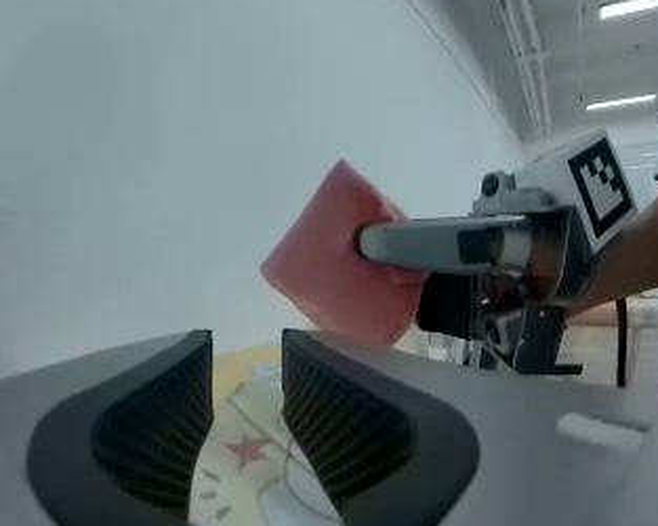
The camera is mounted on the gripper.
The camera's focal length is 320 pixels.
Input: At what distance from the camera does point 295,276 appear?
(A) 4.3in
(B) 8.2in
Output: (B)
Input: At what distance from the camera does point 219,287 appear?
(A) 7.1in
(B) 23.1in
(C) 12.8in
(D) 41.8in
Output: (B)
Input: At what distance from the camera does point 461,62 appear?
(A) 78.4in
(B) 146.9in
(C) 41.9in
(D) 22.4in
Output: (A)
Input: At what distance from the camera does point 535,110 appear?
(A) 156.8in
(B) 304.5in
Output: (A)
Input: At what distance from the camera does point 303,76 appear?
(A) 16.7in
(B) 27.9in
Output: (B)
Input: At what distance from the camera does point 522,7 appear?
(A) 76.2in
(B) 118.2in
Output: (A)
Input: How far is point 198,318 from where the picture was taken?
(A) 60.7in
(B) 13.3in
(C) 36.6in
(D) 22.1in
Output: (D)
